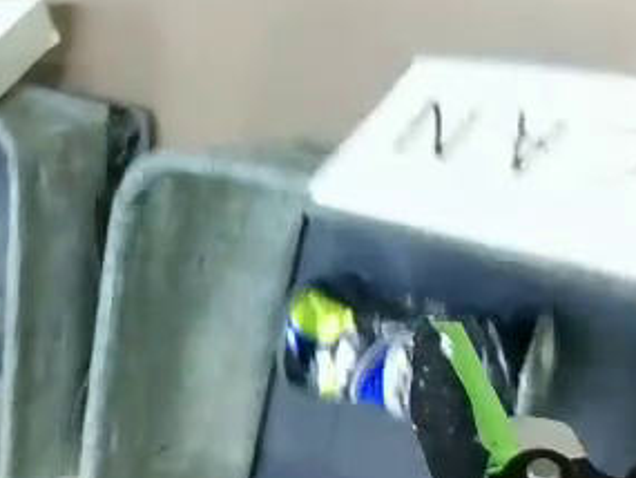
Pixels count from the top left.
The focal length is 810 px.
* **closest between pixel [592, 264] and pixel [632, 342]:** pixel [592, 264]
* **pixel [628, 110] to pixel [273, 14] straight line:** 7.2 inches
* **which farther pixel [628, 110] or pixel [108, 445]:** pixel [108, 445]
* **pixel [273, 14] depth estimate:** 15.1 inches
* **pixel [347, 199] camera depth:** 10.5 inches
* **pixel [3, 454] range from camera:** 14.4 inches
